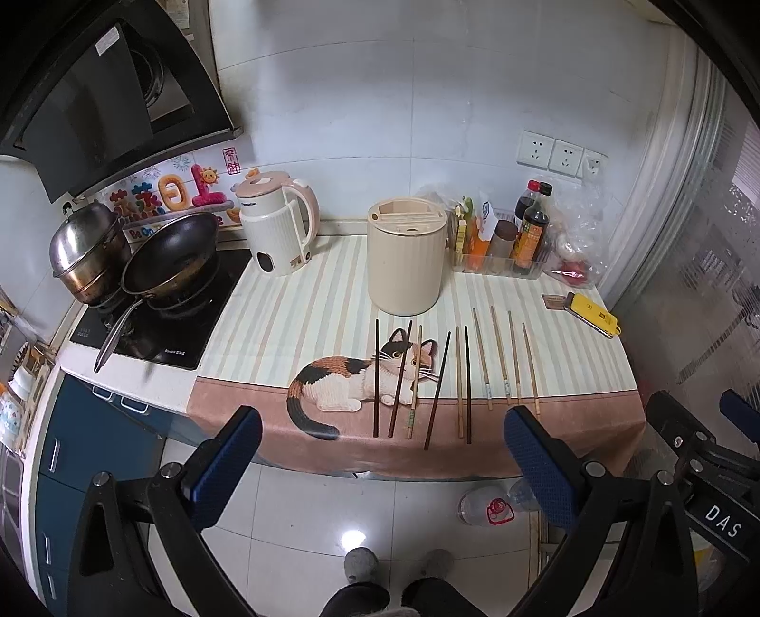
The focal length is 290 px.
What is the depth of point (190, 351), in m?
0.55
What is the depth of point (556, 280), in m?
0.66
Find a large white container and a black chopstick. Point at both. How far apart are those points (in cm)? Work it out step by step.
Large white container: pixel (404, 228), depth: about 45.8 cm
Black chopstick: pixel (450, 331), depth: about 57.1 cm
Gap in the image plane: about 20.0 cm
Depth gap = 57.1 - 45.8 = 11.3 cm
Distance = sqrt(gap in the image plane^2 + depth gap^2) = sqrt(20.0^2 + 11.3^2) = 23.0 cm
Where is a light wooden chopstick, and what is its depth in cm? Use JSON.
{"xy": [481, 350], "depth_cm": 53.8}
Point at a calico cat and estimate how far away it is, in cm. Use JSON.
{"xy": [336, 382], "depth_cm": 50.8}
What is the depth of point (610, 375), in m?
0.48
